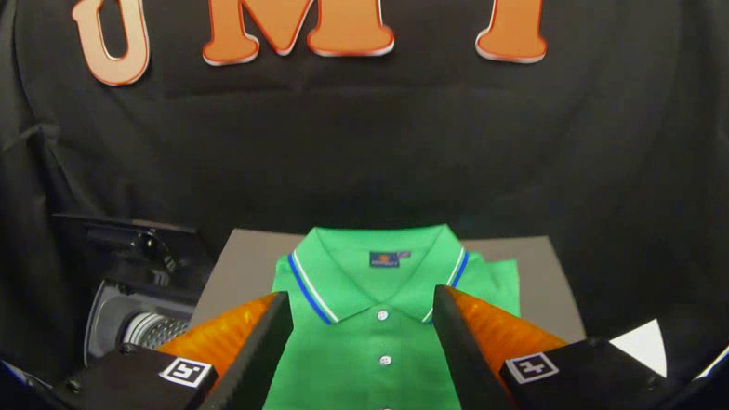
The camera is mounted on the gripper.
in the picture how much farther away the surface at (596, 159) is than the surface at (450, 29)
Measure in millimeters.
171 mm

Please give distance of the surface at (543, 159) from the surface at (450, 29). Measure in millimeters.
414 mm

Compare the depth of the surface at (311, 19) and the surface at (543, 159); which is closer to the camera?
the surface at (311, 19)

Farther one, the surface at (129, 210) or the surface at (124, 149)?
the surface at (129, 210)

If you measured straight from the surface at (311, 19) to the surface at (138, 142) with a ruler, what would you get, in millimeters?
612 mm

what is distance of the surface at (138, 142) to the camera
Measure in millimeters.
640 mm

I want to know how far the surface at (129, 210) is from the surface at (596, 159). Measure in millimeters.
1506 mm

